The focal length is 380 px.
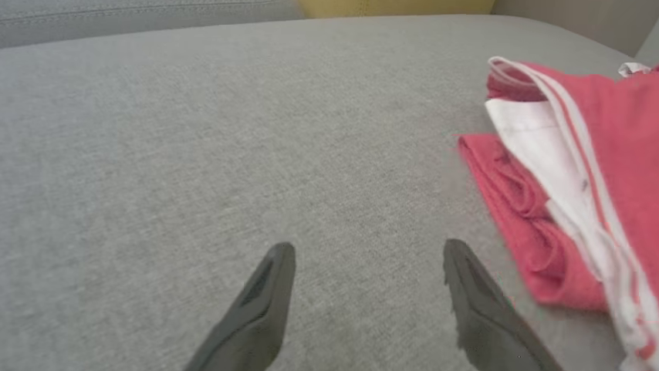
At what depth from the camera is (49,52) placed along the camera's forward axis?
24.1 centimetres

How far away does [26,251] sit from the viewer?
12.3 cm

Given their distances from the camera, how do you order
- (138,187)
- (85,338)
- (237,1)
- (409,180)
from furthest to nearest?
(237,1) → (409,180) → (138,187) → (85,338)

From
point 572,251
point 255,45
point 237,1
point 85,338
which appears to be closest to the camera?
point 85,338

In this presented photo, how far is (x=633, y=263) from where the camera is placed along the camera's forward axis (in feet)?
0.395

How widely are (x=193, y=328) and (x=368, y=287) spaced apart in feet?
0.183

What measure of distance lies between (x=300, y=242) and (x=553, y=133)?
0.123m

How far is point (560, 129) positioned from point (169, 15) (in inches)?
16.87

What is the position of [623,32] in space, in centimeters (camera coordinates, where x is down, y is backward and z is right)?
(-26.0, -59.9, 49.2)

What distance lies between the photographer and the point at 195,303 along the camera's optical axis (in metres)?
0.115

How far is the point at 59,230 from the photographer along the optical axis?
13.0 centimetres

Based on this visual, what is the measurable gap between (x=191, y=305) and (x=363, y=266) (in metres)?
0.057

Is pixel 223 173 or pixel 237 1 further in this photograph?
pixel 237 1

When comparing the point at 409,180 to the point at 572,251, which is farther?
the point at 409,180

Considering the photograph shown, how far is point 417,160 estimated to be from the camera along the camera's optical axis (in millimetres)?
183

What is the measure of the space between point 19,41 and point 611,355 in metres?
0.505

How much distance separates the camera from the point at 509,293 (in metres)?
0.132

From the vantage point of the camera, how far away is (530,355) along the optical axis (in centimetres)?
6.4

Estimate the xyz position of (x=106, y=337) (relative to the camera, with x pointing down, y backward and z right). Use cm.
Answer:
(4.2, -10.5, -6.1)

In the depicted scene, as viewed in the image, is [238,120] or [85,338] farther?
[238,120]

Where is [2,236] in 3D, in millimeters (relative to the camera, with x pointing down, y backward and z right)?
(16, -126, -104)

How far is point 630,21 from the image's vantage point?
591 millimetres

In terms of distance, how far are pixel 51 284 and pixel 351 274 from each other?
91 mm
